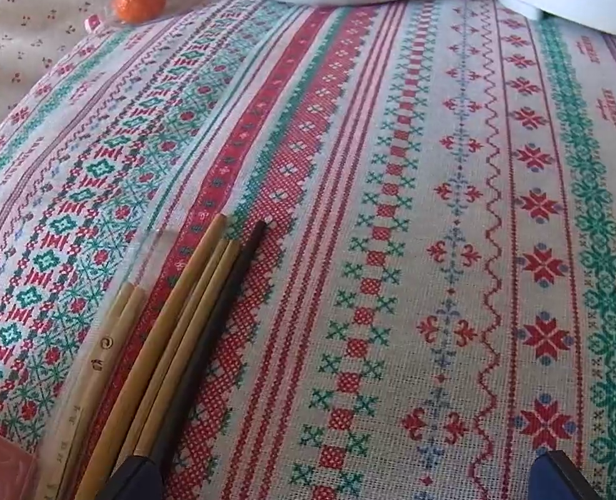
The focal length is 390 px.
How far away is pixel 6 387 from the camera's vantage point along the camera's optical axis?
142mm

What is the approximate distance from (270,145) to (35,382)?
0.440ft

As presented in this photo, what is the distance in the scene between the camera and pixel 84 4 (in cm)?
45.7

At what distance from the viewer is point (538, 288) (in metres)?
0.14

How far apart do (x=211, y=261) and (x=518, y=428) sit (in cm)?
11.1

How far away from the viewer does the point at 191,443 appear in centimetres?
12.1

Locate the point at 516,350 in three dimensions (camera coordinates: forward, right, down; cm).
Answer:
(12.5, 6.2, 2.8)

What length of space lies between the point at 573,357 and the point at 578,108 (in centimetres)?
14.2

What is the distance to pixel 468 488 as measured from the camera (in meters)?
0.10

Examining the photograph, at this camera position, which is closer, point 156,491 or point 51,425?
point 156,491

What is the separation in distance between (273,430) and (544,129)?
17.2 cm

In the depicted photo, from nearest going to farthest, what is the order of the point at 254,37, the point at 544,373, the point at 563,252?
the point at 544,373 → the point at 563,252 → the point at 254,37

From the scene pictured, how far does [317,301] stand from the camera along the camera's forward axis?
0.15 meters

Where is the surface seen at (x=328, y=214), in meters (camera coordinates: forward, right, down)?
(0.169, 0.007, -0.013)

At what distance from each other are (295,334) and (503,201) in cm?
9.2

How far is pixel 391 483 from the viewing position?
10.7cm

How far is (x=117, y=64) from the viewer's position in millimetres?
291

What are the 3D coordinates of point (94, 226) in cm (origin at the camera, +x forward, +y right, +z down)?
(18.5, -9.1, -1.3)

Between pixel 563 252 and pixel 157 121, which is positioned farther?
pixel 157 121

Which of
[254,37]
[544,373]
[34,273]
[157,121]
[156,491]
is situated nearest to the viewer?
[156,491]

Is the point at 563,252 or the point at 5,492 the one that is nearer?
the point at 5,492

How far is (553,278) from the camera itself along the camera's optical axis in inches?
5.51

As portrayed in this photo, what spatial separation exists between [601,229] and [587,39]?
0.18 meters
